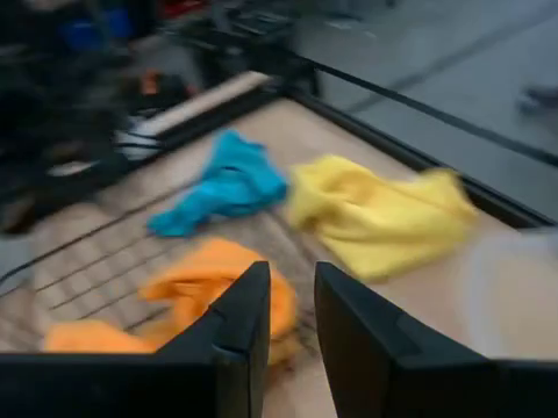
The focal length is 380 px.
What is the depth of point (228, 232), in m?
0.521
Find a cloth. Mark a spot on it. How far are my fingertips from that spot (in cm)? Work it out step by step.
Where the fingertips would meet: at (297, 274), depth ≈ 10.9 cm
Cloth: at (391, 224), depth ≈ 40.3 cm
Forward = object depth - fingertip depth = 40.3 - 10.9 = 29.4 cm
Right of the fingertips ≈ 12.8 cm
Down from the fingertips ≈ -0.4 cm
Total distance = √(forward² + right² + down²) = √(29.4² + 12.8² + (-0.4)²) = 32.1 cm
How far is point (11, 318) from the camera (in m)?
0.505
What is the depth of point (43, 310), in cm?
50.0
